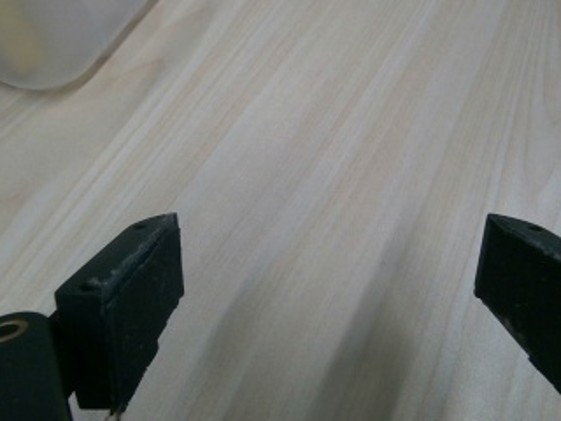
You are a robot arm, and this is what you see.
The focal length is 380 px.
**Question:** So how far away from us is the container at (21, 44) in this picture? (Unit: cm) Use a full sentence.
**Answer:** The container at (21, 44) has a depth from the camera of 14 centimetres.

**Question:** Guess how far the spot at pixel (470, 174) is from the lens. (Unit: cm) Use a full sentence.
**Answer:** The range from the camera to the spot at pixel (470, 174) is 15 centimetres.

**Question:** Kindly provide the distance between the container at (21, 44) and the spot at pixel (221, 376). (Unit: cm) Use a full sentence.
**Answer:** The actual distance between the container at (21, 44) and the spot at pixel (221, 376) is close to 13 centimetres.

**Question:** I'd like to know the distance between the spot at pixel (456, 69) and the spot at pixel (263, 374). (Unit: cm) Use a full sentence.
**Answer:** A string stretched from the spot at pixel (456, 69) to the spot at pixel (263, 374) would measure 16 centimetres.

**Question:** Between the spot at pixel (456, 69) and the spot at pixel (221, 376), what's closest to the camera? Use a full sentence.
**Answer:** Between the spot at pixel (456, 69) and the spot at pixel (221, 376), the one that comes first in depth is the spot at pixel (221, 376).

**Question:** Find how much deeper the spot at pixel (263, 374) is than the spot at pixel (120, 286) in this image. (Unit: cm) Use a full sentence.
**Answer:** With the spot at pixel (120, 286) set to zero depth, the spot at pixel (263, 374) sits at 5 centimetres.

**Question:** Camera-to-spot at pixel (205, 232) range? (Unit: cm) Use a full sentence.
**Answer:** The depth of the spot at pixel (205, 232) is 14 centimetres.

**Question:** Estimate the distance from the camera to the spot at pixel (419, 325). (Unit: cm) Use a full sentence.
**Answer:** From where the picture was taken, the spot at pixel (419, 325) is about 12 centimetres away.

